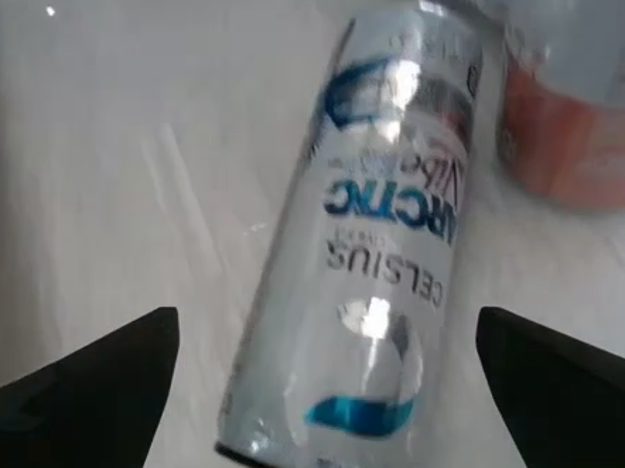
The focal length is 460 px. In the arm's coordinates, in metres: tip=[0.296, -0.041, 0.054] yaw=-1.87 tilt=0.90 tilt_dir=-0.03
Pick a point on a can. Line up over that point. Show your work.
Can: pixel (331, 378)
Spot straight below the gripper: (330, 334)
Error right in the image ≈ 0.000 m
Error up in the image ≈ -0.010 m
Image right, in the arm's axes = (cos(yaw), sin(yaw)) = (cos(-1.87), sin(-1.87)) = (-0.295, -0.956)
Image up, in the arm's axes = (-sin(yaw), cos(yaw)) = (0.956, -0.295)
Move = error right × image right + error up × image up = 0.000 × (-0.295, -0.956) + (-0.010) × (0.956, -0.295) = (-0.010, 0.003) m
New position = tip + move = (0.296, -0.041) + (-0.010, 0.003) = (0.286, -0.038) m
Length of the move = √((-0.010)² + 0.003²) = 0.010 m
Already lined up (within 0.02 m)? 0.010 < 0.02, so yes
